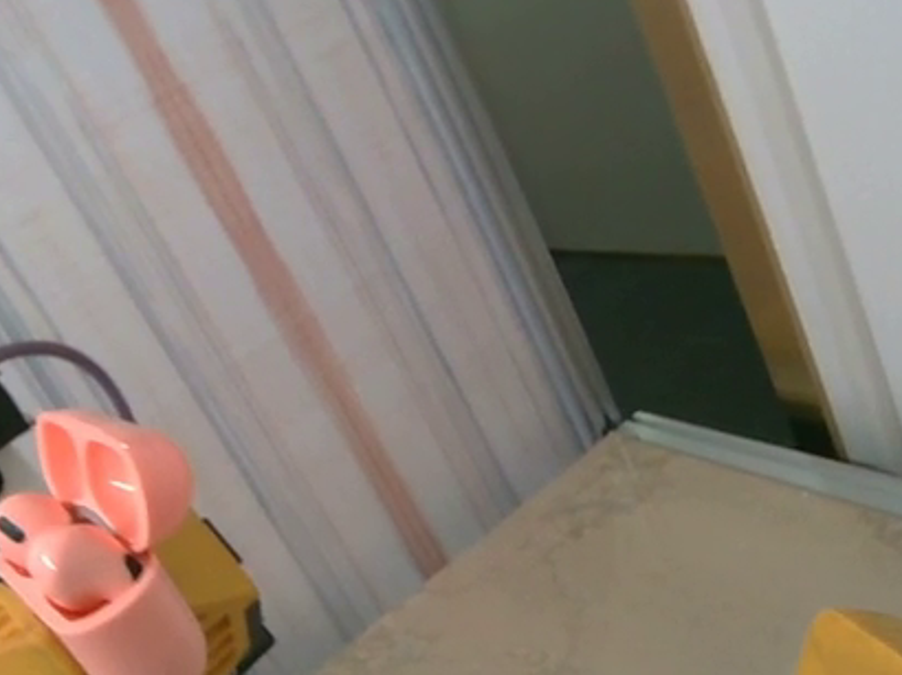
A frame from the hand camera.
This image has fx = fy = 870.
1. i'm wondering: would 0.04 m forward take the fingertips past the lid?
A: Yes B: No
B
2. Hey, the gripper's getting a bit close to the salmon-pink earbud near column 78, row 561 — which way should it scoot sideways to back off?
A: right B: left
A
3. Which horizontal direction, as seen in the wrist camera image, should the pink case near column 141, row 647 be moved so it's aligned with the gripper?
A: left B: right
B
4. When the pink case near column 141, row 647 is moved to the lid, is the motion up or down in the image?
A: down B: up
B
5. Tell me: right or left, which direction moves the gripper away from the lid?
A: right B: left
A
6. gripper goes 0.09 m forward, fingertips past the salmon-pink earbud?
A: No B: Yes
B
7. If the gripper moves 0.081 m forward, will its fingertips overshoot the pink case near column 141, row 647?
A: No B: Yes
B
